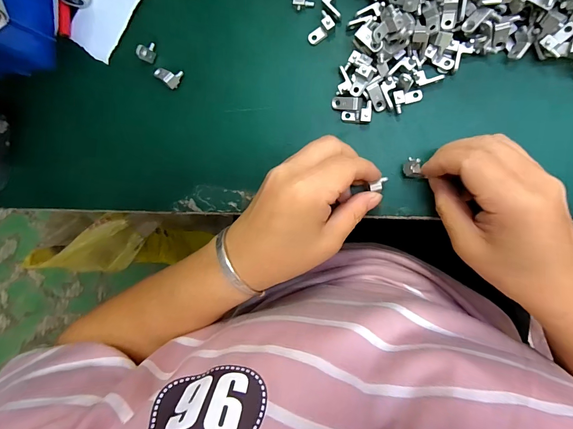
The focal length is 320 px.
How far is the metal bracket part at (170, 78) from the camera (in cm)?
27.9
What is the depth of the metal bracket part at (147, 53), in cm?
27.3
